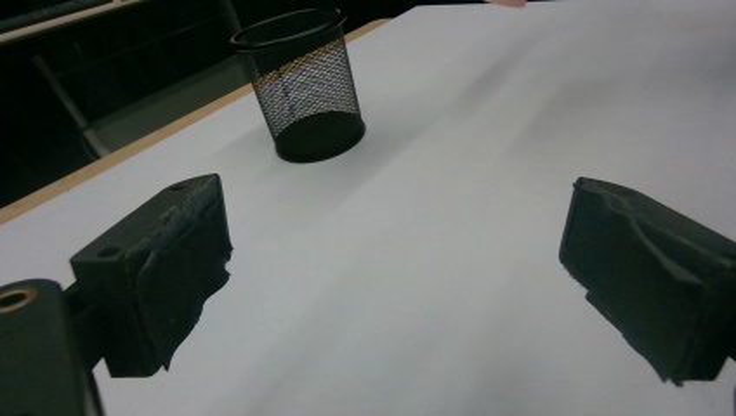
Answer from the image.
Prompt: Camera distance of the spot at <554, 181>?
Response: 241 mm

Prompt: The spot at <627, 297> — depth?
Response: 76 mm

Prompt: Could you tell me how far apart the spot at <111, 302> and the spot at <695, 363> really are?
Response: 100 mm

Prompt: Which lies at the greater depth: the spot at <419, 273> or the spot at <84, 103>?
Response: the spot at <84, 103>

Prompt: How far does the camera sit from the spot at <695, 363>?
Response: 64 mm

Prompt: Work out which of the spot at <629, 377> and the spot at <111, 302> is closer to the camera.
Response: the spot at <111, 302>

